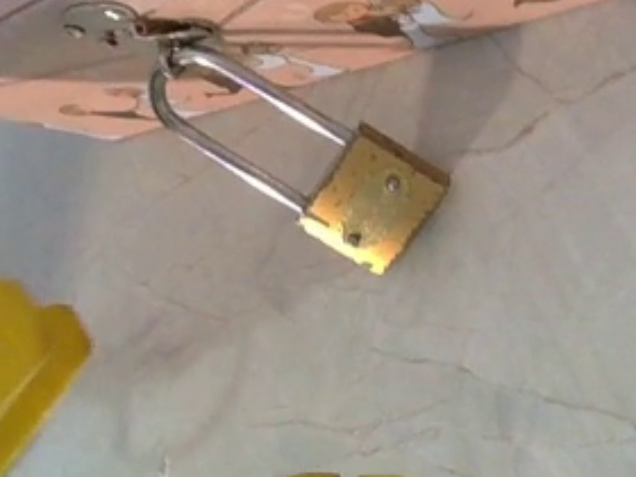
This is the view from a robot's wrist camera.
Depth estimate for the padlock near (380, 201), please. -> I'd say 0.208 m.
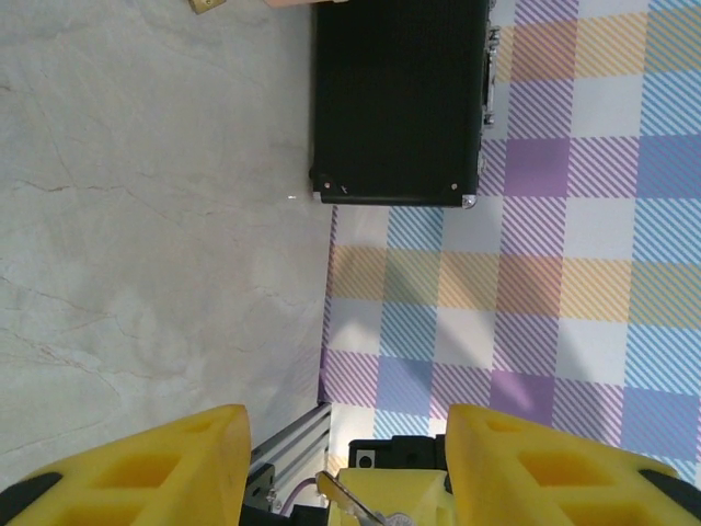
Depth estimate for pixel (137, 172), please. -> I'd say 0.295 m.
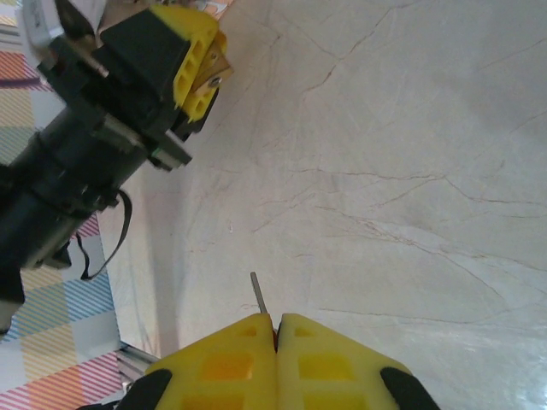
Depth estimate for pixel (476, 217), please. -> I'd say 0.147 m.
